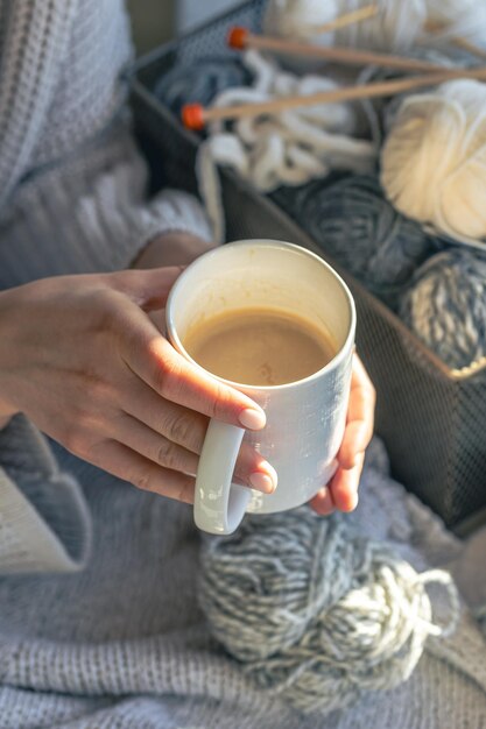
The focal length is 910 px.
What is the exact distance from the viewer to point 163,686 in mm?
676

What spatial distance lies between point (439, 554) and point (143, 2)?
76cm

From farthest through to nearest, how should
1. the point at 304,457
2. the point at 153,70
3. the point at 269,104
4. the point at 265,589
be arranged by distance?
the point at 153,70, the point at 269,104, the point at 265,589, the point at 304,457

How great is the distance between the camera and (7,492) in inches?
26.5

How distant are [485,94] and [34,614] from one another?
1.82ft

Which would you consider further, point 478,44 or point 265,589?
point 478,44

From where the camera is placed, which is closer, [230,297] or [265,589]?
[230,297]

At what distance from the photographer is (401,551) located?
76cm

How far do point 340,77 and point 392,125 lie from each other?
13 centimetres

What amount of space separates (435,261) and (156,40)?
62 centimetres

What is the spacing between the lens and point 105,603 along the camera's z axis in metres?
0.75

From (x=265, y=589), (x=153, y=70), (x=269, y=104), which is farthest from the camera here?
(x=153, y=70)

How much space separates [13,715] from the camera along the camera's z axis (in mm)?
640

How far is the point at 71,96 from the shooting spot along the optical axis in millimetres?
812

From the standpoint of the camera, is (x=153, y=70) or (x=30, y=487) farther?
(x=153, y=70)

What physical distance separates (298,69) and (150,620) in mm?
546

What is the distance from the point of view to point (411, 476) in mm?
839

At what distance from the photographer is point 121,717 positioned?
0.65 meters

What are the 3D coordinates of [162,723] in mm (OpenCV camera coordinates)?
(-58, 258, 651)

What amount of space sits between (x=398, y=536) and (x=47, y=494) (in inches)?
11.8

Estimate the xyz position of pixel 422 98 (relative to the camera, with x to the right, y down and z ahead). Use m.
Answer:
(0.15, -0.22, 0.75)

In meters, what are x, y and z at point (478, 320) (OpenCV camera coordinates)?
(0.18, -0.03, 0.70)

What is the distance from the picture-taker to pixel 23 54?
0.75 meters
